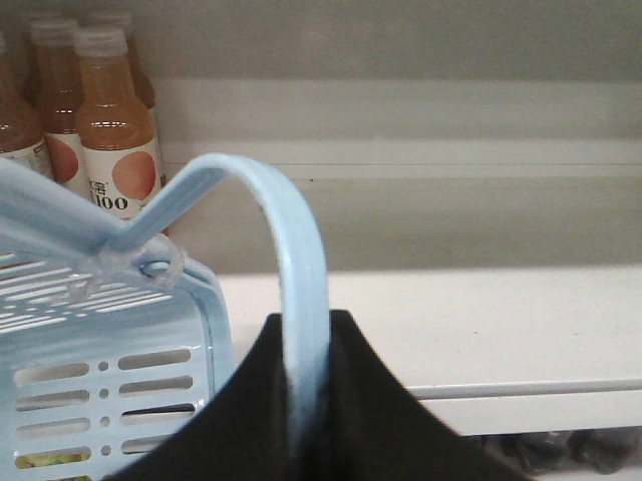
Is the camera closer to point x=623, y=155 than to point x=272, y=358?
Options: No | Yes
No
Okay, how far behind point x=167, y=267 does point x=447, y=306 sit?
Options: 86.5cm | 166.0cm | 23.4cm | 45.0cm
23.4cm
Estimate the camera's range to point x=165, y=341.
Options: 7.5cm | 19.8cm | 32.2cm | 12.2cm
32.2cm
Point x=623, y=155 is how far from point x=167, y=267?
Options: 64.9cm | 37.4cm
64.9cm
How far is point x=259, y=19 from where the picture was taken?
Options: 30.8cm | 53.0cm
53.0cm
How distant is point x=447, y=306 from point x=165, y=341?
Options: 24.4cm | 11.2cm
24.4cm
